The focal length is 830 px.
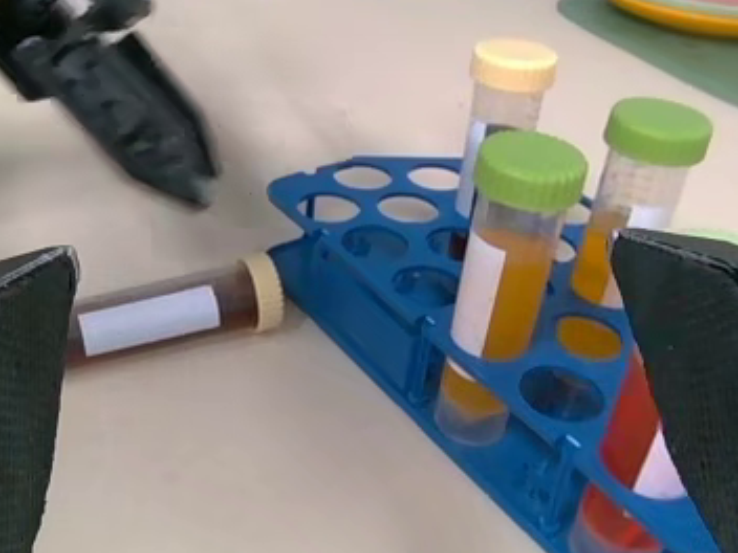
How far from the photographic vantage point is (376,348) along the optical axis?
328 millimetres

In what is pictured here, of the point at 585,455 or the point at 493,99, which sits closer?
the point at 585,455

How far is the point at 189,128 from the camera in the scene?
29.3cm

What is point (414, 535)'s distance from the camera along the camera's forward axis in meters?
0.28

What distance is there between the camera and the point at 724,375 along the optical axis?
8.3 centimetres

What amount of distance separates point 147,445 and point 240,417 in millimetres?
37

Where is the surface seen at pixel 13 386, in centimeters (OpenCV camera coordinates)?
(-3.4, 1.1, 7.6)

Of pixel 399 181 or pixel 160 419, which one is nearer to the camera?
pixel 160 419

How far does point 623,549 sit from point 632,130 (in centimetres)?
13.4

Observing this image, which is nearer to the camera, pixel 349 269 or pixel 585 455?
pixel 585 455

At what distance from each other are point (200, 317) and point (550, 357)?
133 millimetres

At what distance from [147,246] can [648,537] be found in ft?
0.85

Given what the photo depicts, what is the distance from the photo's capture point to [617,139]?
0.951 ft

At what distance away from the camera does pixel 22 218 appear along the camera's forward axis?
41.2cm

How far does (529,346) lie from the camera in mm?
294

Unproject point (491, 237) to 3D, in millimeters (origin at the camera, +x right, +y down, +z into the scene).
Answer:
(37, -12, 261)

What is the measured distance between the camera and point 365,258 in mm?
330

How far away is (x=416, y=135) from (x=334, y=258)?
0.746 ft

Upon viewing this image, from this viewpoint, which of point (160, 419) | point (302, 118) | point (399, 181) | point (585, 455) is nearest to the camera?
point (585, 455)

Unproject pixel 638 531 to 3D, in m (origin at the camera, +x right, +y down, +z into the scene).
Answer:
(0.077, 0.073, 0.248)

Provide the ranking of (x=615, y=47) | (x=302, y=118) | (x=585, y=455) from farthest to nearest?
(x=615, y=47) > (x=302, y=118) > (x=585, y=455)

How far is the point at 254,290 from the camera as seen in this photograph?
33.9 cm

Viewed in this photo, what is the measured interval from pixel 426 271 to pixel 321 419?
0.07 metres
